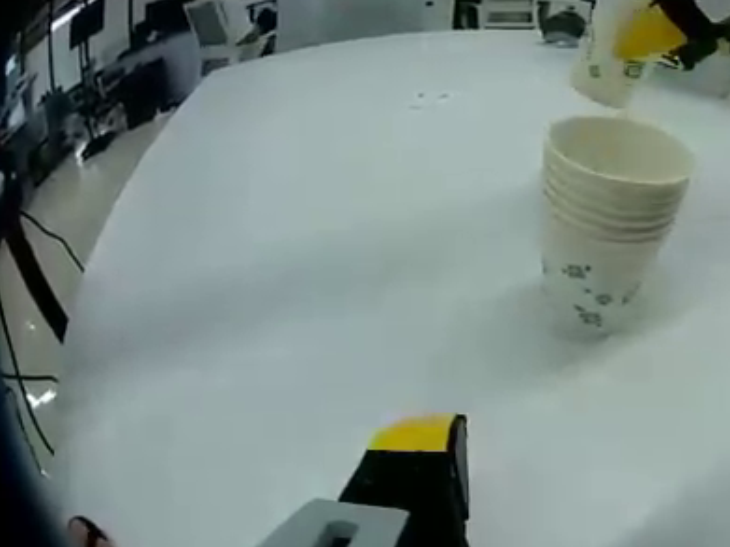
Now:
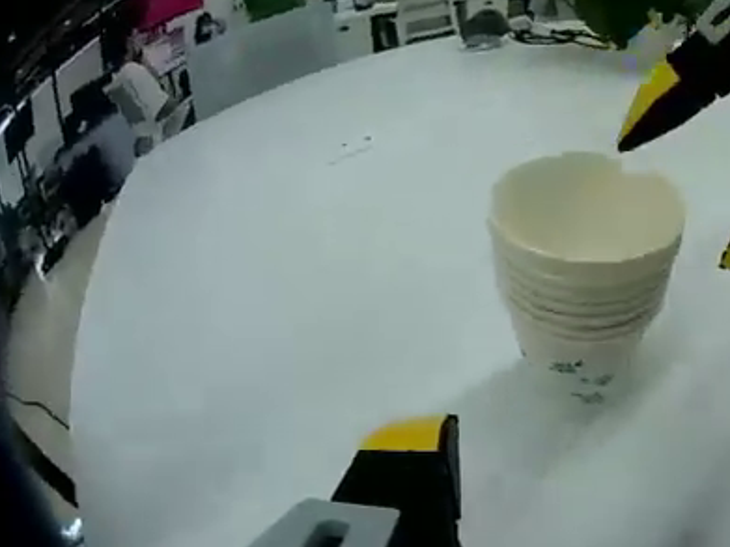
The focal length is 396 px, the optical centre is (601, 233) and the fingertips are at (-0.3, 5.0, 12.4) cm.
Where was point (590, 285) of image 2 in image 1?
[611, 194]
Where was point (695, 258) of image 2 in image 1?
[707, 242]
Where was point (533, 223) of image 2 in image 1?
[578, 144]
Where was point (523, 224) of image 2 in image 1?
[571, 143]
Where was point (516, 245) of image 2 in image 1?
[561, 153]
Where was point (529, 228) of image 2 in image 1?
[574, 146]
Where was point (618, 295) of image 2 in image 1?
[630, 205]
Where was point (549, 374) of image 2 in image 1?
[561, 281]
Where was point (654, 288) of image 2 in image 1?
[659, 210]
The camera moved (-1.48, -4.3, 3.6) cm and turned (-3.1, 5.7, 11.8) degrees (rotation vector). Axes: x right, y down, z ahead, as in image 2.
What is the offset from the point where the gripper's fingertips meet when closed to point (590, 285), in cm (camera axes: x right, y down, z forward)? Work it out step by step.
In image 1: (611, 194)
Lens distortion: small
Corrected for the turn = (611, 194) rotated by (3.1, -5.7, -11.8) degrees = (561, 175)
Disparity in y = 175 - 285 = -110 px
Pixels from centre = 175 - 233 = -58 px
Depth = (focal length * move down - pixels from centre * move ahead) / disparity = (396 * (-4.3) - (-58) * 3.6) / (-110) = (-1702.8 - (-208.8)) / (-110) = -1494 / (-110) = 13.6 cm
Right of the camera = (x - centre x) * depth / focal length = (590 - 601) * 13.6 / 396 = -0.4 cm
Down from the camera = (y - centre y) * depth / focal length = (285 - 233) * 13.6 / 396 = 1.8 cm
From the fingertips = (right, down, depth) - fingertips = (-0.4, 1.8, 13.6) - (-0.3, 5.0, 12.4) = (-0.1, -3.2, 1.2) cm
Between the fingers? no
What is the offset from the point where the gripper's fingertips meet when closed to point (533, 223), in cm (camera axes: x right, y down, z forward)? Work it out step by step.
In image 1: (578, 144)
Lens distortion: small
Corrected for the turn = (578, 144) rotated by (3.1, -5.7, -11.8) degrees = (517, 131)
Disparity in y = 131 - 223 = -92 px
Pixels from centre = 131 - 233 = -102 px
Depth = (focal length * move down - pixels from centre * move ahead) / disparity = (396 * (-4.3) - (-102) * 3.6) / (-92) = (-1702.8 - (-367.2)) / (-92) = -1335.6 / (-92) = 14.5 cm
Right of the camera = (x - centre x) * depth / focal length = (533 - 601) * 14.5 / 396 = -2.5 cm
Down from the camera = (y - centre y) * depth / focal length = (223 - 233) * 14.5 / 396 = -0.4 cm
From the fingertips = (right, down, depth) - fingertips = (-2.5, -0.4, 14.5) - (-0.3, 5.0, 12.4) = (-2.2, -5.4, 2.1) cm
Between the fingers? no
